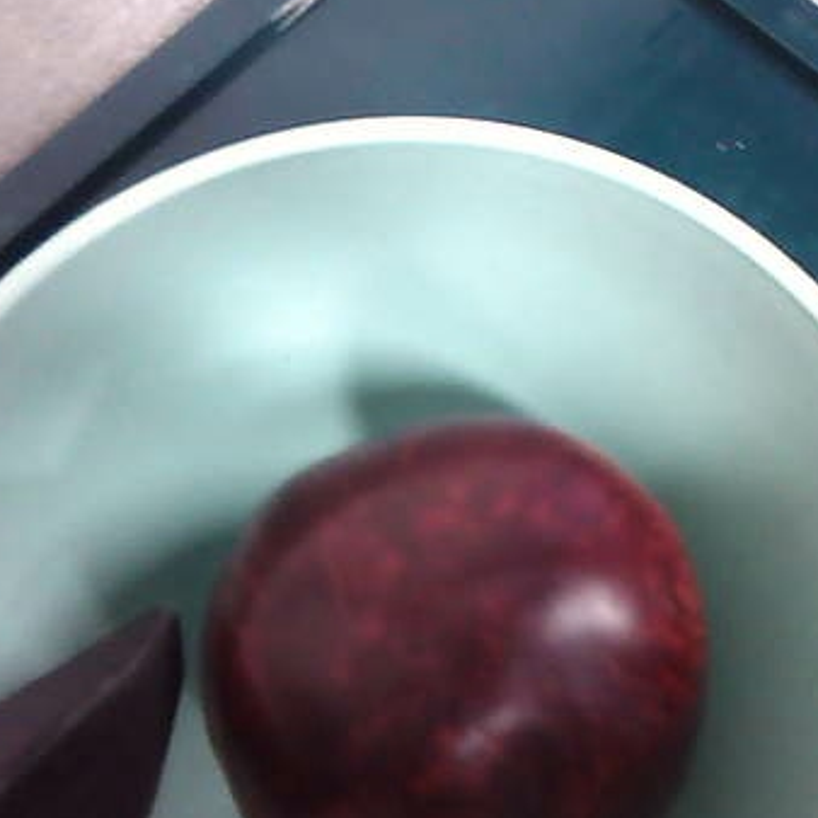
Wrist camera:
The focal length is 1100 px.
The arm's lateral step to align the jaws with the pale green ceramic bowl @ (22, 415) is 5.8 cm to the left.
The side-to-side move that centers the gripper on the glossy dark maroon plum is 0.7 cm to the left.
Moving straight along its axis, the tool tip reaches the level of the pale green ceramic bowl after 1.2 cm.
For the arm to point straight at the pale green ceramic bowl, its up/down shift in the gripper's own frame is 2.2 cm up.
